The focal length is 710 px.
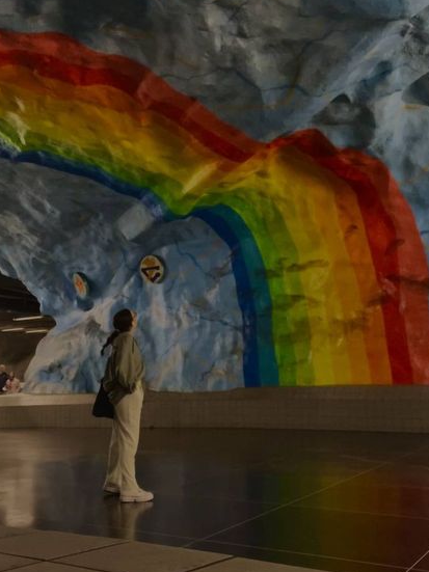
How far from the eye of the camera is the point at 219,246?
11022 mm

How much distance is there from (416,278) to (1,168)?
6.32 metres

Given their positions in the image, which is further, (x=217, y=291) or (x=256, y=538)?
(x=217, y=291)

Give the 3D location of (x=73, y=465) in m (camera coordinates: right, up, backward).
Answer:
(-1.37, -1.74, -6.89)

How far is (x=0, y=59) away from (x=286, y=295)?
509 cm

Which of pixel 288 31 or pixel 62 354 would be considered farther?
pixel 62 354

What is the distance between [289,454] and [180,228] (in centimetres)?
473

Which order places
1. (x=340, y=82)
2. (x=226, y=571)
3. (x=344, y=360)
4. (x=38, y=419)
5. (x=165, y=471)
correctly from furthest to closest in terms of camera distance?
(x=38, y=419), (x=344, y=360), (x=340, y=82), (x=165, y=471), (x=226, y=571)

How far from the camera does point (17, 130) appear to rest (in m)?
9.81

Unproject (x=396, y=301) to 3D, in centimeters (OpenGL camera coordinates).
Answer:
(249, -21, -977)

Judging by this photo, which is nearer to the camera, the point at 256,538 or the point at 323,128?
the point at 256,538

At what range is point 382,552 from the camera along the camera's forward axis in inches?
133

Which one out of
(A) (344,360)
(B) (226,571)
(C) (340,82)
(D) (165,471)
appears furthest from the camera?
(A) (344,360)

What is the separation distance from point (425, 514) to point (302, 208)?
21.0 feet

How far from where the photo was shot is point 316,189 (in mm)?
9913

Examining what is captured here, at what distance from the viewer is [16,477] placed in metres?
6.20

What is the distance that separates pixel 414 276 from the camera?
9633 millimetres

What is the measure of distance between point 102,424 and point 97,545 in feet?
28.3

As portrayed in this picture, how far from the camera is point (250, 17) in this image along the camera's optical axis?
7027 mm

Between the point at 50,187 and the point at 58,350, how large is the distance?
11.3 ft

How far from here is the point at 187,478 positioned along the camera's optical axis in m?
5.82

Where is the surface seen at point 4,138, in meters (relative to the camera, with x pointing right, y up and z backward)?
(-2.98, 2.10, -10.06)

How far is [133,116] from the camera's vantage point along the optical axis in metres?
8.95
